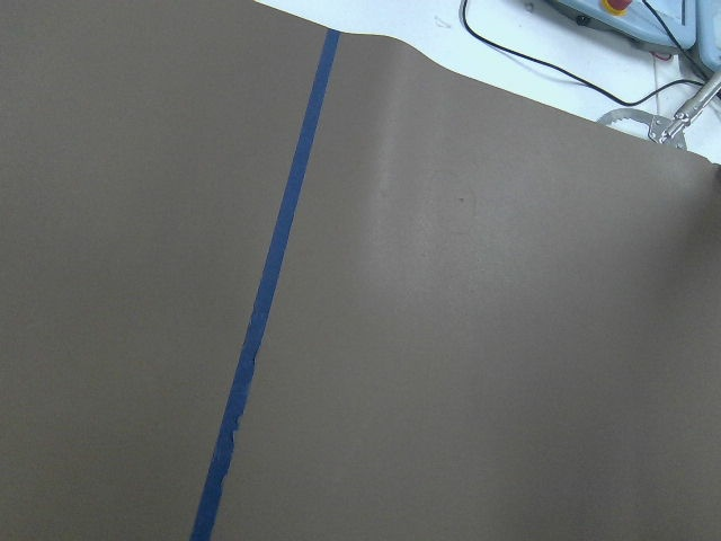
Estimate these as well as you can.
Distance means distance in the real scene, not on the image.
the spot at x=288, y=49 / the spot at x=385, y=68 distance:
7.5 centimeters.
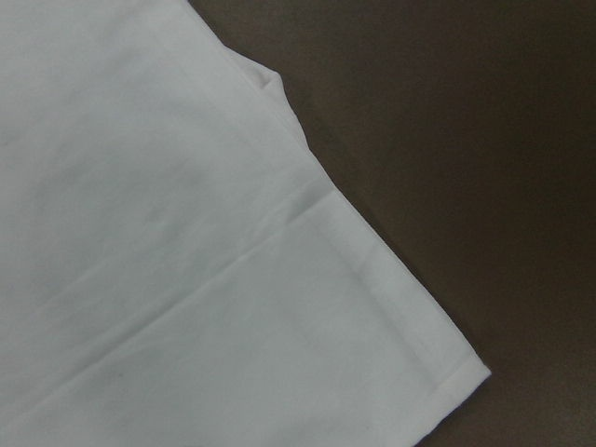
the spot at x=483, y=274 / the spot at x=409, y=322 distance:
4.6 centimeters.
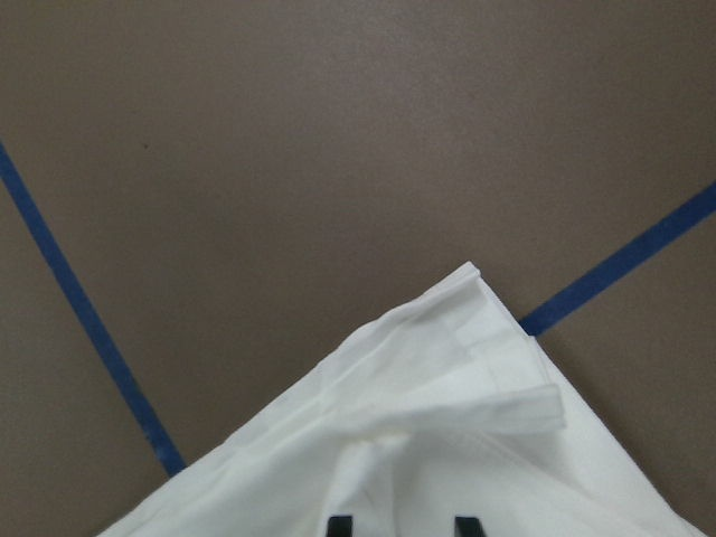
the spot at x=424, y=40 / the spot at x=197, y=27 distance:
12.1 centimeters.
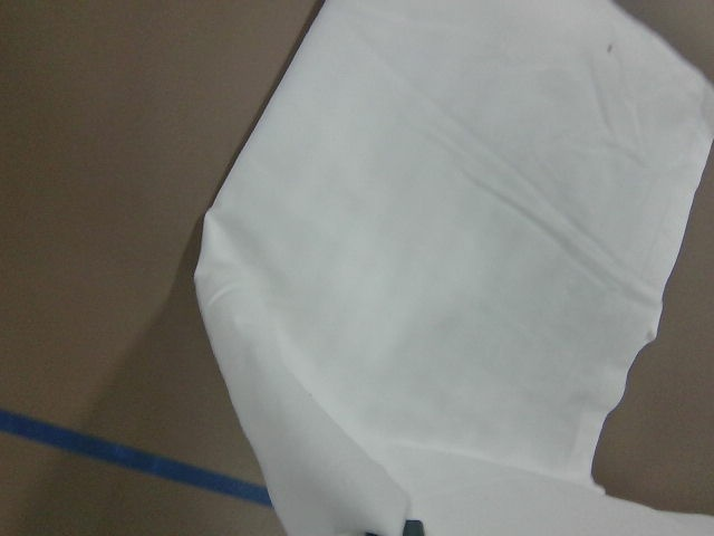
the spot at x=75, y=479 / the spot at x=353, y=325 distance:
17.1 centimeters.
